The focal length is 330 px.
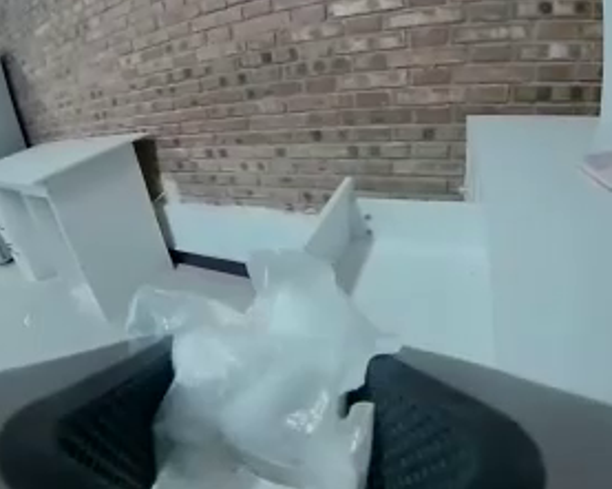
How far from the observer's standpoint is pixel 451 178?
42.26 inches

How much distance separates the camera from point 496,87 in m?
0.87

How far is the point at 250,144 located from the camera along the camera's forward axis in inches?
50.87

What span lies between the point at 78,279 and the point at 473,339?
5.339ft

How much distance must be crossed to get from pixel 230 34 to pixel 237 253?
100.7 centimetres

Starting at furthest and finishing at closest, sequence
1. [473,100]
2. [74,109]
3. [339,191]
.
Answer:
[74,109]
[473,100]
[339,191]

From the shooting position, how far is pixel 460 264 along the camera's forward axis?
546mm

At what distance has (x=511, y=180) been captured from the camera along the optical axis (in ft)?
1.66

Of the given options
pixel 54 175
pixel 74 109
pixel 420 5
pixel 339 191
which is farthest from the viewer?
pixel 74 109

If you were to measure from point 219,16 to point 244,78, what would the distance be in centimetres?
25.7

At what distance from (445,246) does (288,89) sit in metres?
0.82

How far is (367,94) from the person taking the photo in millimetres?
1017

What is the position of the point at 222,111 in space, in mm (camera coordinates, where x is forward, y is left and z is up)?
(1255, 340, 537)

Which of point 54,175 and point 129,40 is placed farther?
point 129,40

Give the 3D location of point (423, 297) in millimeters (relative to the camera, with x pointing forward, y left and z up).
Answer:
(497, -174, -81)

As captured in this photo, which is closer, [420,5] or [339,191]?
[339,191]

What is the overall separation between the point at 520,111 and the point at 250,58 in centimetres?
92.9

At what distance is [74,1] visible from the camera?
1184 mm

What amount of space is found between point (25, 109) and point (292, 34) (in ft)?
7.26

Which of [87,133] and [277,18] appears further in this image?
[87,133]

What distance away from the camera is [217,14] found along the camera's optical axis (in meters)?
1.02

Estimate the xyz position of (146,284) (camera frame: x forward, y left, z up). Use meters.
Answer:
(1.613, 0.807, -0.225)

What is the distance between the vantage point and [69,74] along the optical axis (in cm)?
147.0
